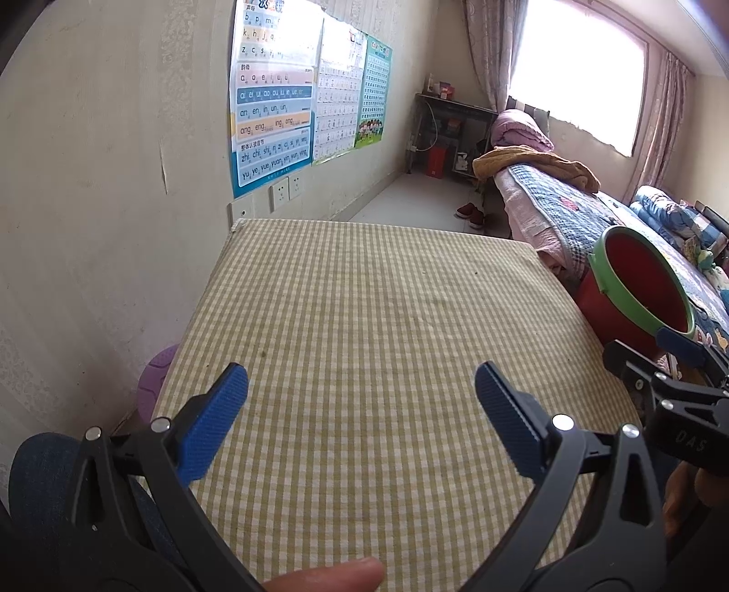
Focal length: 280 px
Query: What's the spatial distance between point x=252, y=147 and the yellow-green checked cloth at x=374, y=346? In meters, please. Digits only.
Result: 0.642
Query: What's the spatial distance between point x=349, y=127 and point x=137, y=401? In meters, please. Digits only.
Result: 1.254
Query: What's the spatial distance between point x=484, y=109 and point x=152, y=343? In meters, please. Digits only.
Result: 2.586
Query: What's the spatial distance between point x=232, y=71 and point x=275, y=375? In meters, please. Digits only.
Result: 0.653
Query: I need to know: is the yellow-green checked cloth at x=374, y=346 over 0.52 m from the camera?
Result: no
